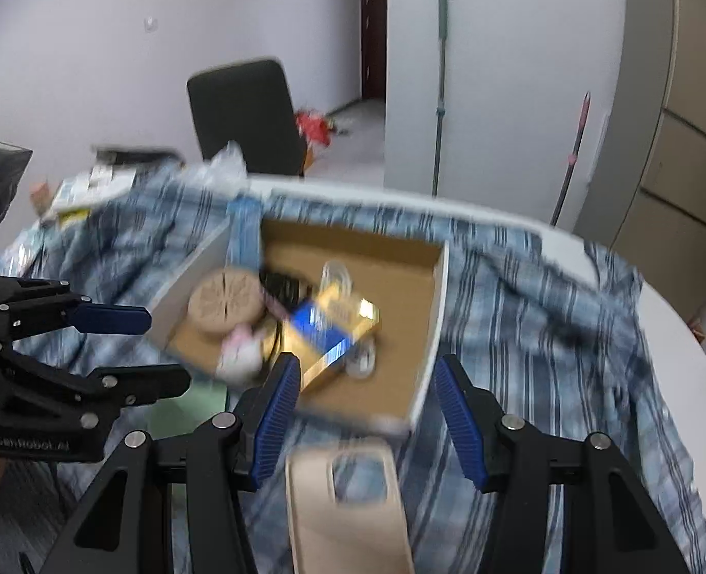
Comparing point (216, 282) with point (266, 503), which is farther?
point (216, 282)

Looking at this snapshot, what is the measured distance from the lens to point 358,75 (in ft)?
11.083

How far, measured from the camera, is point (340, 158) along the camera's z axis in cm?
231.9

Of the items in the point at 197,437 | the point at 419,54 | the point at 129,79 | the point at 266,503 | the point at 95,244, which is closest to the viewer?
the point at 197,437

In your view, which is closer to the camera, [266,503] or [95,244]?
[266,503]

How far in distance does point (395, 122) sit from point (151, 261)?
1.212 metres

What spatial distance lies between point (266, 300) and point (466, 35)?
48.43 inches

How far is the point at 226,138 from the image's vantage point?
0.943 meters

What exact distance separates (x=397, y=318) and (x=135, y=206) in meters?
0.347

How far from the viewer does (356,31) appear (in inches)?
113.97

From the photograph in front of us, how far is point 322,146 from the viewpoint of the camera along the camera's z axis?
2408mm

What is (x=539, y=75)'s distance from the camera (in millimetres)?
830

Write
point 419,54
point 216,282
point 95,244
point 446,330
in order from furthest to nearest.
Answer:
point 419,54, point 95,244, point 216,282, point 446,330

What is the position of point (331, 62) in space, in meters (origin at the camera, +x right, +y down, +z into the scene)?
(-0.257, -2.387, 2.752)

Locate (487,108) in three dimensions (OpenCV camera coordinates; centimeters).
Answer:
(52.7, -70.7, 102.2)

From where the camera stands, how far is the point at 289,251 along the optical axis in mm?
345

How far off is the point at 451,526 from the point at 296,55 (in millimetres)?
3108

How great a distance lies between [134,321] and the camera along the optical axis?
168 millimetres

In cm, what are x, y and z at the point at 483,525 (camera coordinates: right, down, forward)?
(8.4, 15.9, 15.1)

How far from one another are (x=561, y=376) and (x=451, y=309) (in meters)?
0.123

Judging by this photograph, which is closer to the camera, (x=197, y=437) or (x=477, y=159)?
(x=197, y=437)

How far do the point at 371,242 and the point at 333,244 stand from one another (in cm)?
4.2

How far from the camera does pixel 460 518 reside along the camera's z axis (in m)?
0.159
